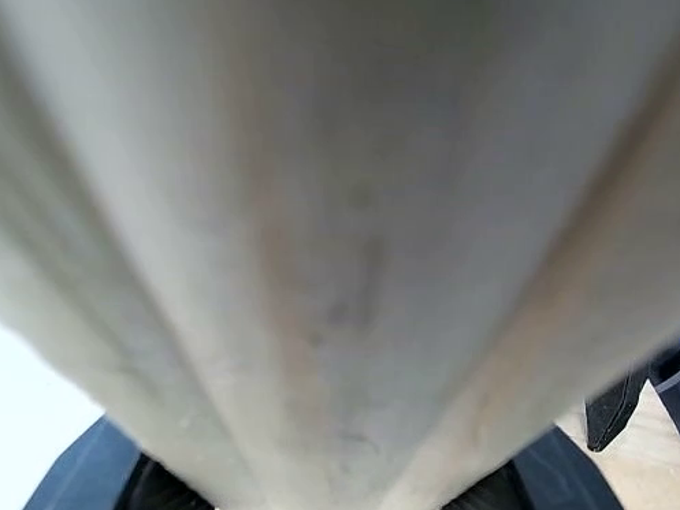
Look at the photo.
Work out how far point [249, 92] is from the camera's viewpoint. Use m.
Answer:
Roughly 0.056 meters.
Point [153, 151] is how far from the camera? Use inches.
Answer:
About 2.2 inches.
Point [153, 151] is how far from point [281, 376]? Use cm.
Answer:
My estimate is 3.4 centimeters.
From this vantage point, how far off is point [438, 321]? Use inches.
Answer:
Maybe 2.2 inches.
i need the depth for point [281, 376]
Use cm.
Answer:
Estimated at 5.6 centimeters.
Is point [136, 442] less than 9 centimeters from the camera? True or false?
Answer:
True
